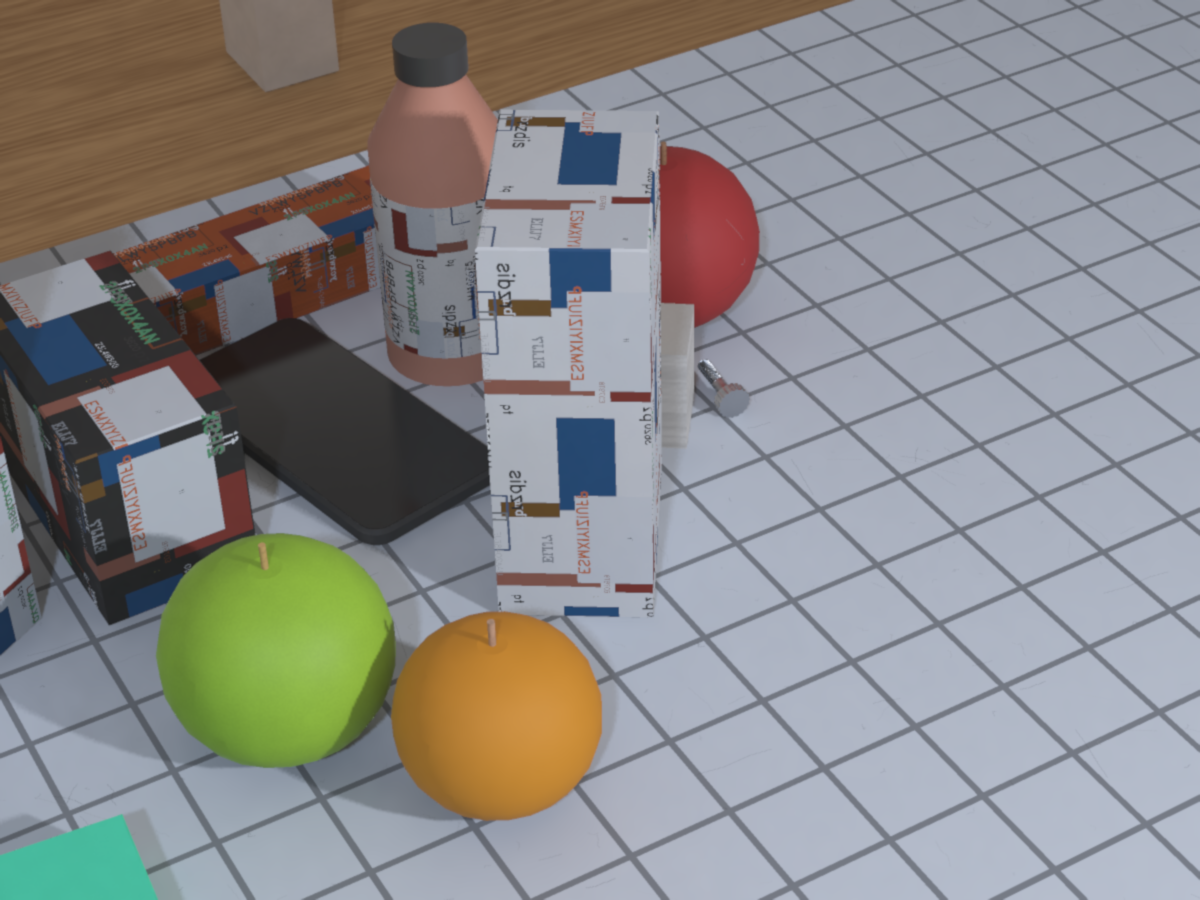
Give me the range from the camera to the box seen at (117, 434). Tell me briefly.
0.862 metres, roughly.
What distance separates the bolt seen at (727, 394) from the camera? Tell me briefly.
0.985 metres from the camera.
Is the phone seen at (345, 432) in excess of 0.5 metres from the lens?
Yes.
